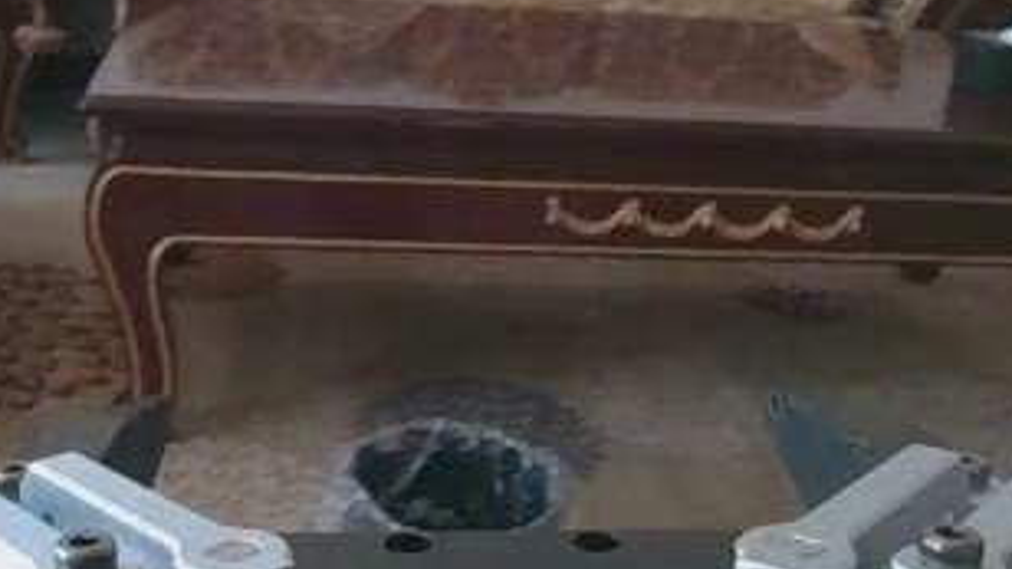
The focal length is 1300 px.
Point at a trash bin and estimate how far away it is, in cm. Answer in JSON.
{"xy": [458, 468], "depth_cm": 136.7}
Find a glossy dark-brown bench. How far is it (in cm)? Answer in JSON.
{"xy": [665, 123], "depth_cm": 170.9}
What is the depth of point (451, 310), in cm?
232.9
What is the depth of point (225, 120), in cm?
164.4
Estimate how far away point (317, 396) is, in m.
1.978
